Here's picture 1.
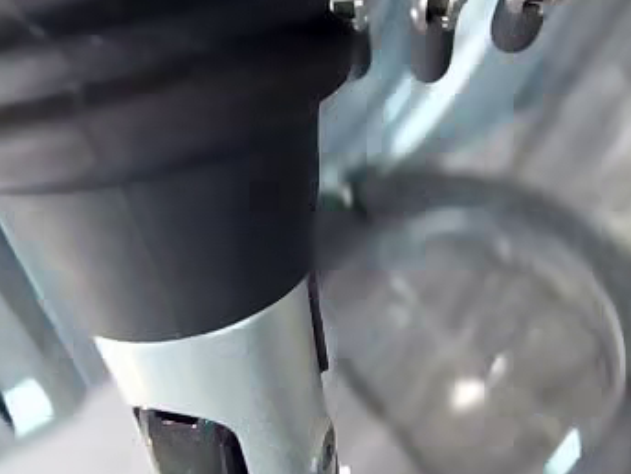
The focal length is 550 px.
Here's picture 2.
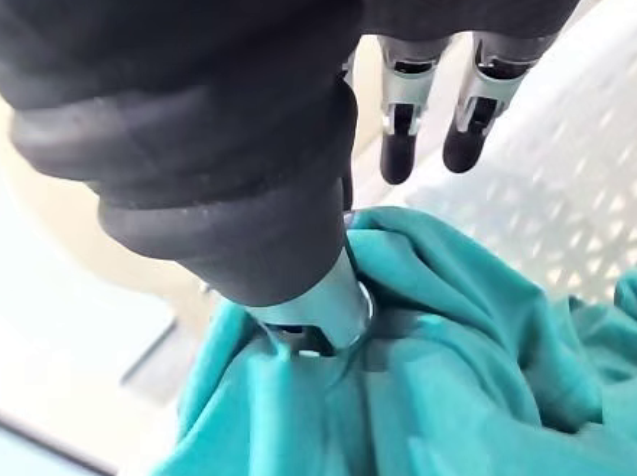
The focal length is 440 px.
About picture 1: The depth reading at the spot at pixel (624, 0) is 22 in.
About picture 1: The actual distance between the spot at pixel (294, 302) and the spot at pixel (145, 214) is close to 1 in.
